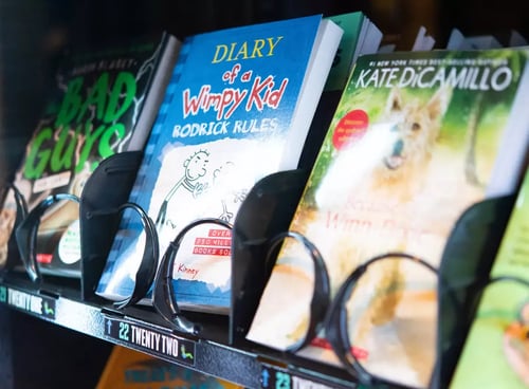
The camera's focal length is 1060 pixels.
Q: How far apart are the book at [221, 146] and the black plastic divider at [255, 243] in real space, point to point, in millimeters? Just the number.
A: 114
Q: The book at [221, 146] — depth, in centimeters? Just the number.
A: 76.9
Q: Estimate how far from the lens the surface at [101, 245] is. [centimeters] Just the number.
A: 79.8
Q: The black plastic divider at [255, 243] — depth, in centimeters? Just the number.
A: 68.0
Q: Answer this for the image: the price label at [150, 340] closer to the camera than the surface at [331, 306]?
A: Nope
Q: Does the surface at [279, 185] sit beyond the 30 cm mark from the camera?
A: Yep
